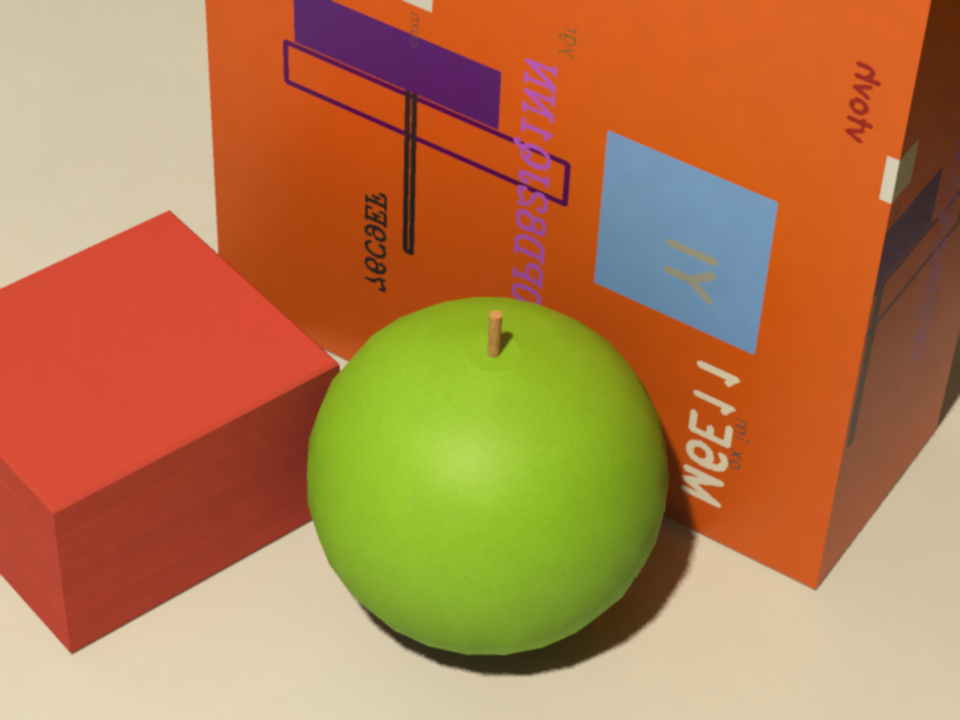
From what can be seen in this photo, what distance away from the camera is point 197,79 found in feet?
2.113

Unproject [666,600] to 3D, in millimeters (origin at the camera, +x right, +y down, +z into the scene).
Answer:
(40, 51, 517)

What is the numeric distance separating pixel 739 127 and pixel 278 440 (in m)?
0.119

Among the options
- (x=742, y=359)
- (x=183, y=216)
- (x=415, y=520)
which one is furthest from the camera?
(x=183, y=216)

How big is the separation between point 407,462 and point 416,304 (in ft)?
0.276

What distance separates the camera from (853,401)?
0.481 meters

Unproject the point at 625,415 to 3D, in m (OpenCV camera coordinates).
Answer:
(0.028, 0.011, 0.474)

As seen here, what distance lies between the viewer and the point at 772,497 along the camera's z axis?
0.510 m

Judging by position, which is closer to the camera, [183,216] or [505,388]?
[505,388]

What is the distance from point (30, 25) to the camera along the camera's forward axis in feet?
2.162

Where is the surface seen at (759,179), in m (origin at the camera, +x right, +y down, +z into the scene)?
(0.053, -0.034, 0.461)

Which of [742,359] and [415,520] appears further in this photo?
[742,359]

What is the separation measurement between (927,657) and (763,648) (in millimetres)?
34

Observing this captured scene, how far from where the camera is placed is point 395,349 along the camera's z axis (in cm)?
47.8

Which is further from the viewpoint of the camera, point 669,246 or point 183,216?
point 183,216

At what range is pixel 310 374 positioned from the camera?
1.642ft

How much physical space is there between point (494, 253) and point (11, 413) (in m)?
0.106

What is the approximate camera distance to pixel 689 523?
530 millimetres

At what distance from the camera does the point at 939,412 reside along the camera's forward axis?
55.2cm

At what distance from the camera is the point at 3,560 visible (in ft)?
1.669

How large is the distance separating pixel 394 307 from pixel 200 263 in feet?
0.154

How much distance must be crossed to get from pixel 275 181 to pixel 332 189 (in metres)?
0.017

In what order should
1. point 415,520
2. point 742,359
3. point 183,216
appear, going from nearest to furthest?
1. point 415,520
2. point 742,359
3. point 183,216
